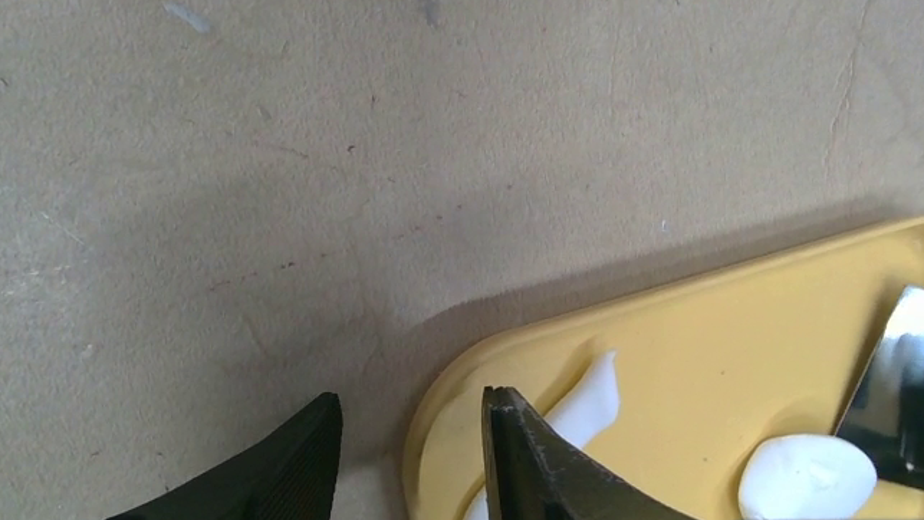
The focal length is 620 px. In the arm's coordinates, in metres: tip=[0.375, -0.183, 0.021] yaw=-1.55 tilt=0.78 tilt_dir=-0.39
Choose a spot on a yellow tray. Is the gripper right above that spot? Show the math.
Yellow tray: at (745, 342)
Where the gripper would land: (405, 386)
Error right in the image ≈ 0.114 m
Error up in the image ≈ 0.003 m
Image right, in the arm's axes = (cos(yaw), sin(yaw)) = (cos(-1.55), sin(-1.55)) = (0.021, -1.000)
Image up, in the arm's axes = (-sin(yaw), cos(yaw)) = (1.000, 0.021)
Move = error right * image right + error up * image up = 0.114 * (0.021, -1.000) + 0.003 * (1.000, 0.021) = (0.005, -0.114) m
Target = tip + move = (0.375, -0.183) + (0.005, -0.114) = (0.380, -0.297) m
Length of the move = sqrt(0.005^2 + (-0.114)^2) = 0.114 m
Lined up (within 0.02 m)? 0.114 >= 0.02, so no
